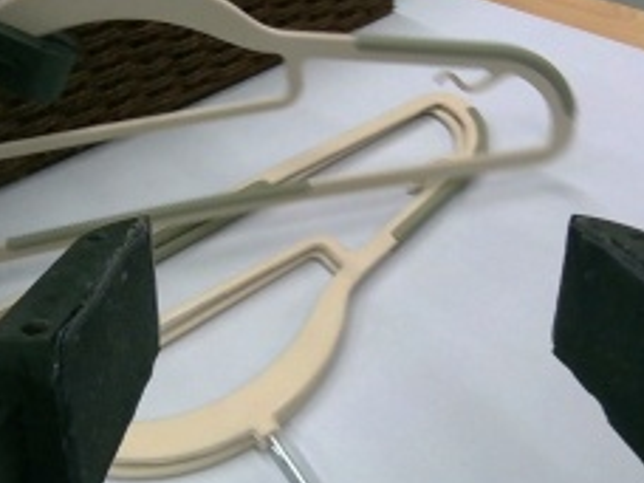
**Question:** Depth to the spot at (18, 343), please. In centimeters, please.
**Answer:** 6.6 cm

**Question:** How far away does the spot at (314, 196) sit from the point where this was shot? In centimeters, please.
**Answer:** 32.6 cm

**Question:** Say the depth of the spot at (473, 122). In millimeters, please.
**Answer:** 355 mm

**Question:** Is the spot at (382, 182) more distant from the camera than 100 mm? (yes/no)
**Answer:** yes

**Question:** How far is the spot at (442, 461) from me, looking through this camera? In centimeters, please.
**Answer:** 22.1 cm

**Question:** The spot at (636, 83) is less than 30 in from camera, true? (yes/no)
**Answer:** yes

